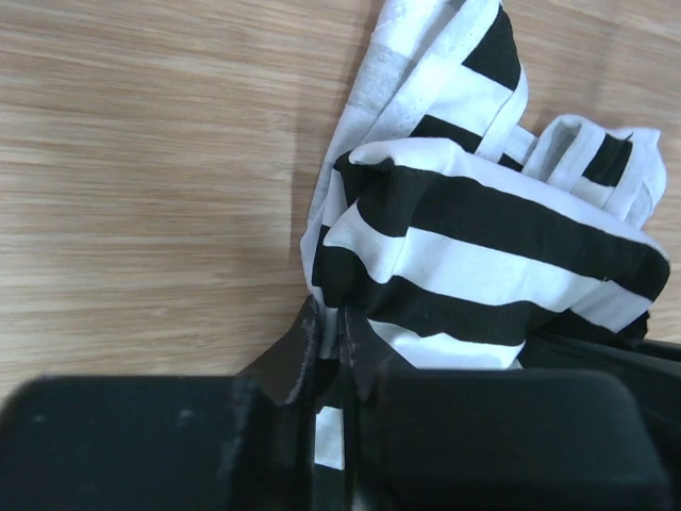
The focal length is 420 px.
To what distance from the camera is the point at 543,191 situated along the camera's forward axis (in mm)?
151

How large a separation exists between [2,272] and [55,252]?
0.046 ft

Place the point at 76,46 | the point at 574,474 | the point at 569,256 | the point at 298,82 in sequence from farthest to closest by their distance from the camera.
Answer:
1. the point at 569,256
2. the point at 298,82
3. the point at 76,46
4. the point at 574,474

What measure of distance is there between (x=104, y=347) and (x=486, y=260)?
5.07 inches

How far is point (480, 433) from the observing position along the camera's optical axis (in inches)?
1.24

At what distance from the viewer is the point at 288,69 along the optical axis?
0.417 feet

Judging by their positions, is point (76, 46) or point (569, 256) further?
point (569, 256)

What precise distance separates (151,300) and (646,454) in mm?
130

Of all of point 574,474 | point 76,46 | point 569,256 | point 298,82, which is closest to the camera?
point 574,474

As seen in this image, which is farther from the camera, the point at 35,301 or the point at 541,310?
the point at 541,310

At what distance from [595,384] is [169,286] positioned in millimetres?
124

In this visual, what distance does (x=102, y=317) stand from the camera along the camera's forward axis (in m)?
0.13

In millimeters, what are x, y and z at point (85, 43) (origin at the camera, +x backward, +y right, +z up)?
(-107, -66, 56)

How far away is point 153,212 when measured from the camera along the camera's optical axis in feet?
0.41

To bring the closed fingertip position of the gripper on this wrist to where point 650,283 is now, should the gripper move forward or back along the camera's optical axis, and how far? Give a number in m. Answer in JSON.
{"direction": "forward", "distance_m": 0.020}

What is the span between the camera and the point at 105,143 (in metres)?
0.12

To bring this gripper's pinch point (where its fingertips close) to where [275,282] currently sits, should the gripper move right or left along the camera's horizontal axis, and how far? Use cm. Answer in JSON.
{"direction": "left", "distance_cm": 2.0}

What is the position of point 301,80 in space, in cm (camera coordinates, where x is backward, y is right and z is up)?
(-12.9, -1.2, 5.5)

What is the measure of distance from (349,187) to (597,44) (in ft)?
0.41

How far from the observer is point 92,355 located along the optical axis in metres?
0.13

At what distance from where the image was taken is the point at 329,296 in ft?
0.45

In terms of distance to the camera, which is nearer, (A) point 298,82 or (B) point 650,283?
(A) point 298,82

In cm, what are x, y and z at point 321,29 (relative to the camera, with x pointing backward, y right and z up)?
(-12.7, -0.6, 7.0)

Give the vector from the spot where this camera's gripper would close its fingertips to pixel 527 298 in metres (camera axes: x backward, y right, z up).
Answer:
(-0.011, 0.075, 0.003)

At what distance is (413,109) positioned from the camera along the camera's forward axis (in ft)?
0.45

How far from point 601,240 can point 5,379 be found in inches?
8.25

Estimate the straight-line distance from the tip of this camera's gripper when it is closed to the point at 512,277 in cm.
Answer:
6.7
